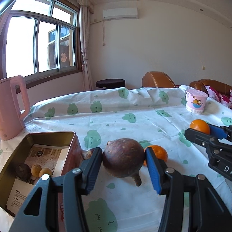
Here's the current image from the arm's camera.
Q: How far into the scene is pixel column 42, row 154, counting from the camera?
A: 8.0 inches
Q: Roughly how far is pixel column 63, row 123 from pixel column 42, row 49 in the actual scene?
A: 61.3 inches
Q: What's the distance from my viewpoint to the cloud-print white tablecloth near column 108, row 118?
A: 13.7 inches
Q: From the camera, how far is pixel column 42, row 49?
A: 43.3 inches
